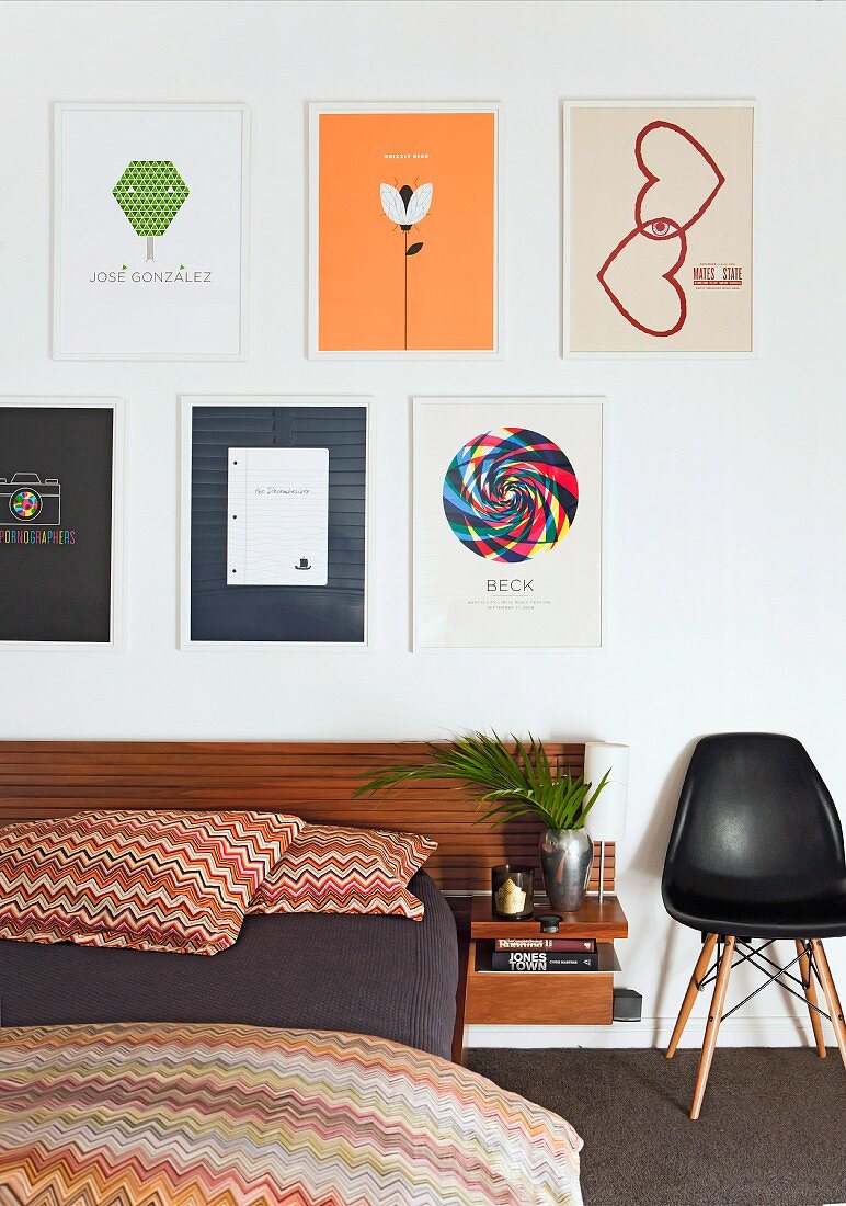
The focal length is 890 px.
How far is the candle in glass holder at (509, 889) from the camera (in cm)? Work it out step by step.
Opposite edges: (511, 865), (511, 920)
Physical size ≈ 14.5 cm
Size in pixels = 920 − 865 = 55 px
Depth = focal length × physical size ÷ size in pixels = 890 × 14.5 ÷ 55 = 234.6 cm
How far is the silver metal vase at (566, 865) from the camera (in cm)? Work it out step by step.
Opposite edges: (565, 829), (567, 913)
Physical size ≈ 22.4 cm
Size in pixels = √((567 − 565)² + (913 − 829)²) = 84 px
Depth = focal length × physical size ÷ size in pixels = 890 × 22.4 ÷ 84 = 237.3 cm
